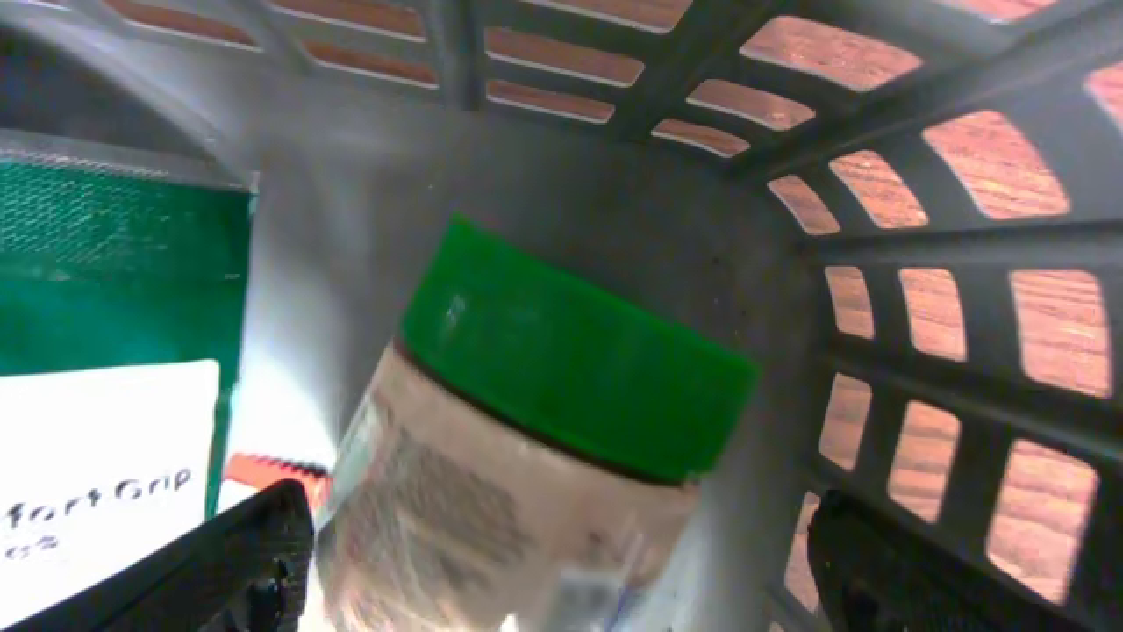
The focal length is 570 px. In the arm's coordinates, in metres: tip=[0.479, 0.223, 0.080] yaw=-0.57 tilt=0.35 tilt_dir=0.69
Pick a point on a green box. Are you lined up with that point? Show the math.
Green box: at (114, 280)
Where the gripper would land: (558, 518)
Gap right in the picture ≈ -0.088 m
Gap up in the picture ≈ 0.037 m
Picture right, in the arm's axes = (cos(yaw), sin(yaw)) = (cos(-0.57), sin(-0.57)) = (0.842, -0.540)
Picture up, in the arm's axes = (-sin(yaw), cos(yaw)) = (0.540, 0.842)
Move = gap right × picture right + gap up × picture up = -0.088 × (0.842, -0.540) + 0.037 × (0.540, 0.842) = (-0.054, 0.079) m
New position = tip + move = (0.479, 0.223) + (-0.054, 0.079) = (0.425, 0.302) m
Length of the move = √((-0.054)² + 0.079²) = 0.096 m
Lined up (within 0.02 m)? 0.096 ≥ 0.02, so no
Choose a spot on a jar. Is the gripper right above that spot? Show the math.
Jar: at (509, 509)
Where the gripper would land: (558, 518)
Gap right in the picture ≈ -0.008 m
Gap up in the picture ≈ 0.005 m
Picture right, in the arm's axes = (cos(yaw), sin(yaw)) = (cos(-0.57), sin(-0.57)) = (0.842, -0.540)
Picture up, in the arm's axes = (-sin(yaw), cos(yaw)) = (0.540, 0.842)
Move = gap right × picture right + gap up × picture up = -0.008 × (0.842, -0.540) + 0.005 × (0.540, 0.842) = (-0.004, 0.009) m
New position = tip + move = (0.479, 0.223) + (-0.004, 0.009) = (0.475, 0.232) m
Length of the move = √((-0.004)² + 0.009²) = 0.010 m
Lined up (within 0.02 m)? 0.010 < 0.02, so yes
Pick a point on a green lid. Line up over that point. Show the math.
Green lid: at (572, 351)
Where the gripper would land: (558, 518)
Gap right in the picture ≈ 0.002 m
Gap up in the picture ≈ 0.029 m
Picture right, in the arm's axes = (cos(yaw), sin(yaw)) = (cos(-0.57), sin(-0.57)) = (0.842, -0.540)
Picture up, in the arm's axes = (-sin(yaw), cos(yaw)) = (0.540, 0.842)
Move = gap right × picture right + gap up × picture up = 0.002 × (0.842, -0.540) + 0.029 × (0.540, 0.842) = (0.017, 0.023) m
New position = tip + move = (0.479, 0.223) + (0.017, 0.023) = (0.496, 0.246) m
Length of the move = √(0.017² + 0.023²) = 0.029 m
Lined up before the move (within 0.02 m)? 0.029 ≥ 0.02, so no
